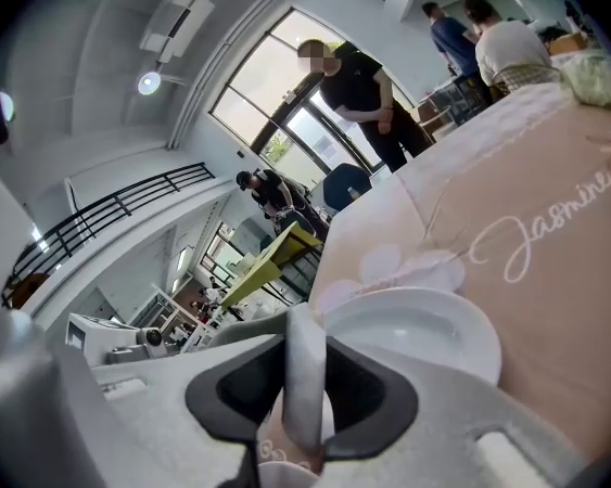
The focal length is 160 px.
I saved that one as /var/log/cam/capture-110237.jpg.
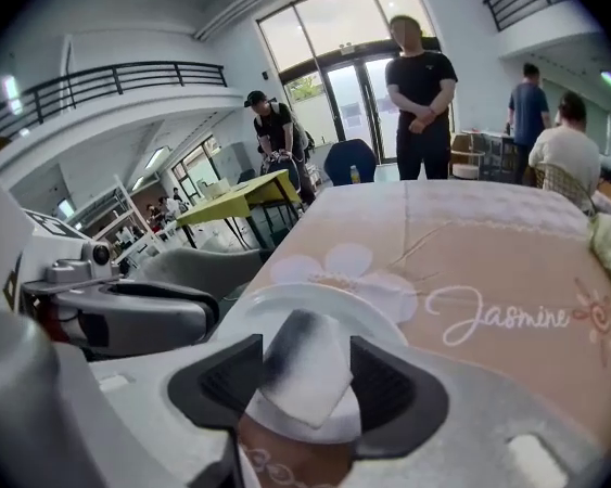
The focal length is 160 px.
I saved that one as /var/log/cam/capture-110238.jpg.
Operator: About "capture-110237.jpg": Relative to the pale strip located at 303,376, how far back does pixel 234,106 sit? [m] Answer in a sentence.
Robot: Subtracting the depth of the pale strip located at 303,376 from that of pixel 234,106 gives 3.34 m.
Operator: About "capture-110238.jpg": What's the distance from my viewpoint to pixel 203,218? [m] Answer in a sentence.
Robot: The distance between the lens and pixel 203,218 is 1.26 m.
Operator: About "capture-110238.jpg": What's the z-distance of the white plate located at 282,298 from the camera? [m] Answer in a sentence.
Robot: The range from the camera to the white plate located at 282,298 is 0.17 m.
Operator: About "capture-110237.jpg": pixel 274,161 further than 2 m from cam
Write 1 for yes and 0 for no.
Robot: 1
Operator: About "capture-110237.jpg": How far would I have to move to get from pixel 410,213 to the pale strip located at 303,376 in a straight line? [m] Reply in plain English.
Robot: Straight-line distance, pixel 410,213 to the pale strip located at 303,376: 0.24 m.
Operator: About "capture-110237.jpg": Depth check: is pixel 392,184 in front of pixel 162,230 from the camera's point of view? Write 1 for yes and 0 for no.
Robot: 1
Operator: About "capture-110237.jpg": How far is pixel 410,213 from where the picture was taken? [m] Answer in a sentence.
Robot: The range from the camera to pixel 410,213 is 0.21 m.
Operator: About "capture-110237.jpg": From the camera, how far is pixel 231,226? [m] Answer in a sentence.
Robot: By my estimate, pixel 231,226 is 4.90 m from the camera.
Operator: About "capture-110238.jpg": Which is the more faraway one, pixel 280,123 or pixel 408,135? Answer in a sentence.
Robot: Of pixel 280,123 and pixel 408,135, the one sitting further away is pixel 280,123.
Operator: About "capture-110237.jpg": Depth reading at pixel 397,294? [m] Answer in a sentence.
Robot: The range from the camera to pixel 397,294 is 0.12 m.
